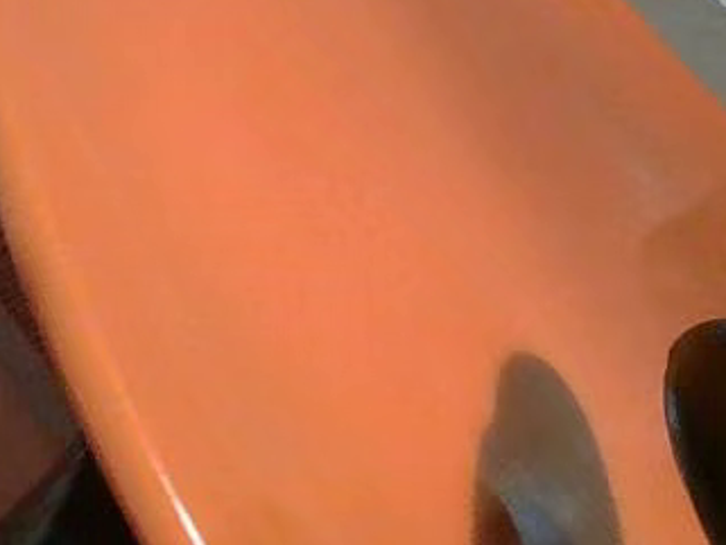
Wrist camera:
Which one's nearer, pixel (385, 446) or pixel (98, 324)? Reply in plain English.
Pixel (98, 324) is nearer.
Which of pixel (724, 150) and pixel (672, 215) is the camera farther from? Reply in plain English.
Pixel (724, 150), I'd say.
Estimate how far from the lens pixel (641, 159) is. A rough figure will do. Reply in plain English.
Depth: 209 mm.
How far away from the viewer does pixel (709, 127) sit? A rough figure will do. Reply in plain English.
The depth is 239 mm.
